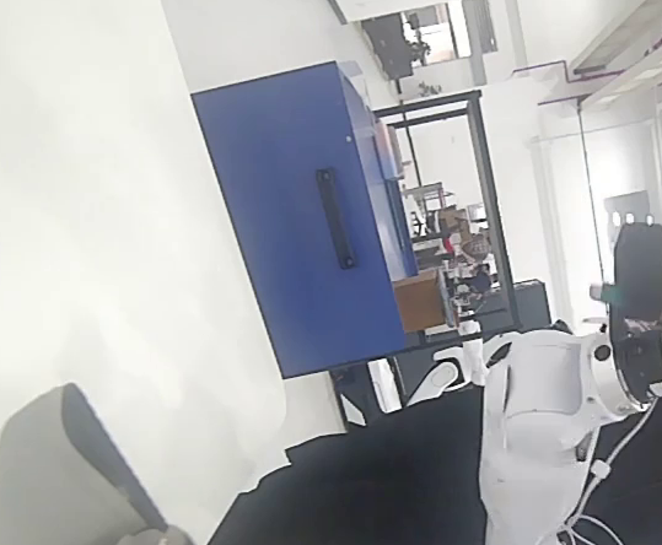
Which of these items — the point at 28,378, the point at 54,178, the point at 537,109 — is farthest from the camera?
the point at 537,109

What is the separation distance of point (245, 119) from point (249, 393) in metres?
0.396

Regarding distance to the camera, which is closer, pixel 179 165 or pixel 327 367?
pixel 179 165

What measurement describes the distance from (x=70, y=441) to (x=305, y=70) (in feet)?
2.747

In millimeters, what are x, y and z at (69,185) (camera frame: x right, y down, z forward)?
(-177, -56, 477)

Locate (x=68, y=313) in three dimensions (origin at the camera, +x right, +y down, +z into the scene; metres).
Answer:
(-0.167, 0.029, 0.430)

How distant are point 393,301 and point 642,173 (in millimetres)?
7647

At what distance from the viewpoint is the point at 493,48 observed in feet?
25.601

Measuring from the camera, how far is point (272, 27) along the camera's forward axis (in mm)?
4477

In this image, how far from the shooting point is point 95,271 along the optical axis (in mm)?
473

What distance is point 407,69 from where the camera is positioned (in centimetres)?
798.9

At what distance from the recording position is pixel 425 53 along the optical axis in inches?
311.69

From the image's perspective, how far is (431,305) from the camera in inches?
37.77

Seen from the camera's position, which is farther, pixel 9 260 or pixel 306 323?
pixel 306 323

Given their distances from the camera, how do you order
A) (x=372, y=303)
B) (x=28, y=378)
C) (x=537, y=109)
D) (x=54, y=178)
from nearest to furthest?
(x=28, y=378) → (x=54, y=178) → (x=372, y=303) → (x=537, y=109)

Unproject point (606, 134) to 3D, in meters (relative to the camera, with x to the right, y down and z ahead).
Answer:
(3.527, -1.868, 7.485)

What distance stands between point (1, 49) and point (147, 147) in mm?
172

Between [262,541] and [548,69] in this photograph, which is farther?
[548,69]

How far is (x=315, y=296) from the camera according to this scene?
89.7 centimetres

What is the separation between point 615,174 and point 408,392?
17.014 ft

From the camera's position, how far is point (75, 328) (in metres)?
0.431

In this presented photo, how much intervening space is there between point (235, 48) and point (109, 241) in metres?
3.296

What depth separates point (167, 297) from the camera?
0.562 metres
